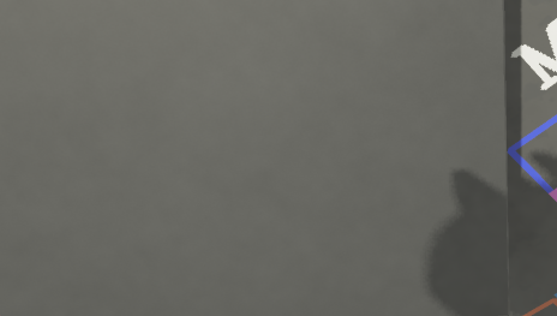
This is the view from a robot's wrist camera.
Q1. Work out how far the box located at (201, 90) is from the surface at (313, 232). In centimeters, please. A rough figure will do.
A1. 8

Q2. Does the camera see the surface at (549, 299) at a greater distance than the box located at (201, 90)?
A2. yes

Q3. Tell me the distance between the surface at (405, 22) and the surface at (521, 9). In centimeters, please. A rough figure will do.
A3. 6

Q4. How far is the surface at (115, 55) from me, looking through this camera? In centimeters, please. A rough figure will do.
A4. 23

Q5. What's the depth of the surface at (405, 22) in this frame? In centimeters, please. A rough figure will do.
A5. 21

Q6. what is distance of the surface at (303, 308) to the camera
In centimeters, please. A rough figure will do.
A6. 30

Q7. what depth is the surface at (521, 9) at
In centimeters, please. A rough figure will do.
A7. 24

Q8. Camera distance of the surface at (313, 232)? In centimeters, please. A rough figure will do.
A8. 27

